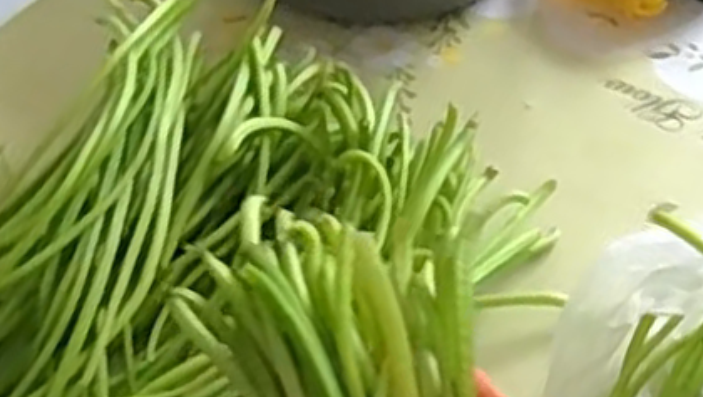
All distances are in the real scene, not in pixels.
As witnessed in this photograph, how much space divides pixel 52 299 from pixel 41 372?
29mm

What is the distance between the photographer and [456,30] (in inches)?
25.03

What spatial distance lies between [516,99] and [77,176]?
0.780ft

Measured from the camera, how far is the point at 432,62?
617mm

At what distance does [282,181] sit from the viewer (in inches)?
20.68

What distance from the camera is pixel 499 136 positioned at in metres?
0.573

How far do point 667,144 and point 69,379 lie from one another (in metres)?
0.317

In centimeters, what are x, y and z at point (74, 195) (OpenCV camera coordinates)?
(-11.4, -0.2, 47.5)

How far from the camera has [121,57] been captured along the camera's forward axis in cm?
51.2

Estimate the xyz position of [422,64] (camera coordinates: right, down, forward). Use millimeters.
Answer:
(40, -76, 615)

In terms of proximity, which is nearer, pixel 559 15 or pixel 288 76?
pixel 288 76

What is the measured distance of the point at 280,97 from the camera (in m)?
0.534

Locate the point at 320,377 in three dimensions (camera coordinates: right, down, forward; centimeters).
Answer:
(-0.8, 4.9, 31.2)

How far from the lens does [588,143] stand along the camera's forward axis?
0.568 meters

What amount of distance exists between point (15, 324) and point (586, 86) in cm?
31.5

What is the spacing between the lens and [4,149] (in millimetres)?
586

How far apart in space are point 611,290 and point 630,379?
0.168 ft

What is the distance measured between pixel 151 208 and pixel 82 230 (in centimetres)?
3.2

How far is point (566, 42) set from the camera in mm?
622
